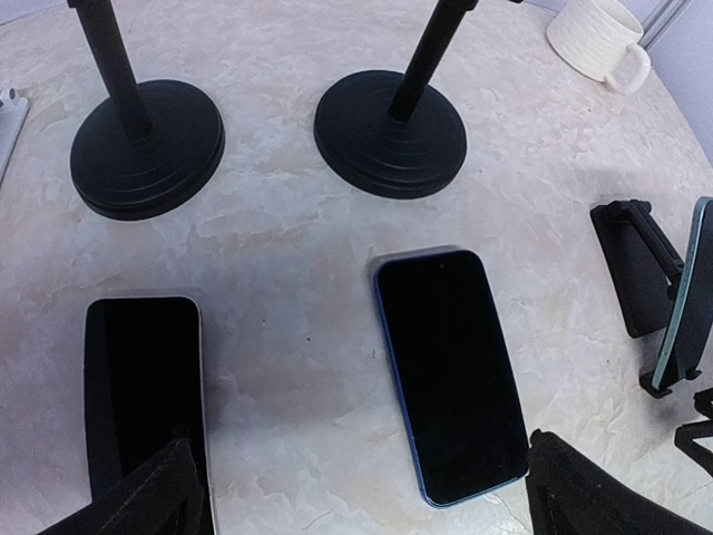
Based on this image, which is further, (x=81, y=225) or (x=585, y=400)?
(x=585, y=400)

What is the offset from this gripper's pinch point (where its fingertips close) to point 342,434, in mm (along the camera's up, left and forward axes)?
(-38, 9, 105)

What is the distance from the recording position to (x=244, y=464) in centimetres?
18.4

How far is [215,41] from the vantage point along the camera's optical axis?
285mm

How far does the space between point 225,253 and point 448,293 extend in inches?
5.27

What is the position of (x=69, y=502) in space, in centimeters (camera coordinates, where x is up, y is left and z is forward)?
(-13.2, 16.3, 15.2)

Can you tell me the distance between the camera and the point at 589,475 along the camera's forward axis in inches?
2.61

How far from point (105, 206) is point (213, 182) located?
0.073m

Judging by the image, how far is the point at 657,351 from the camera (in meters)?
0.258

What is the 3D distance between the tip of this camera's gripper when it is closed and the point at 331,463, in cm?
11.3

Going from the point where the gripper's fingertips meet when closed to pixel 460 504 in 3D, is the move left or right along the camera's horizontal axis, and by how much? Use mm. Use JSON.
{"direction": "right", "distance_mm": 58}

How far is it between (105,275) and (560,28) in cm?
50.4

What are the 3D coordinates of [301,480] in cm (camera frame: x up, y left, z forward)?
(-11.2, 3.0, 18.6)

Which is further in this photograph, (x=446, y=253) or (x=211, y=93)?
(x=211, y=93)

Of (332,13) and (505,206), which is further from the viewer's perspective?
(332,13)

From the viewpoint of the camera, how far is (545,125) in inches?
12.56

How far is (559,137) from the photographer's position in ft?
1.044

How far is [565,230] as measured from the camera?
10.96 inches

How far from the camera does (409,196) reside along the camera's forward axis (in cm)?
25.6

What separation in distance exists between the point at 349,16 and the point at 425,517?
40.8 centimetres

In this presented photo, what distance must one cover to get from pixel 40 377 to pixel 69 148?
0.534 feet

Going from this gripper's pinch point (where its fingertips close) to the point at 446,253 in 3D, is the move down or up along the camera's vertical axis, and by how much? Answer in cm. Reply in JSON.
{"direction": "up", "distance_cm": 6.0}

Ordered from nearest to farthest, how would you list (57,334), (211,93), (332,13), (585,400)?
(57,334) < (585,400) < (211,93) < (332,13)

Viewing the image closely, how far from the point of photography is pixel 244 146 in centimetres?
25.1

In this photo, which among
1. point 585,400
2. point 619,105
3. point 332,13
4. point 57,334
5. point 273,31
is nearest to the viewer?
point 57,334

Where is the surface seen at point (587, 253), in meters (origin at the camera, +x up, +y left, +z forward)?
(0.011, -0.182, 0.275)

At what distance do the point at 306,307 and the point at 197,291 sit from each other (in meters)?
0.064
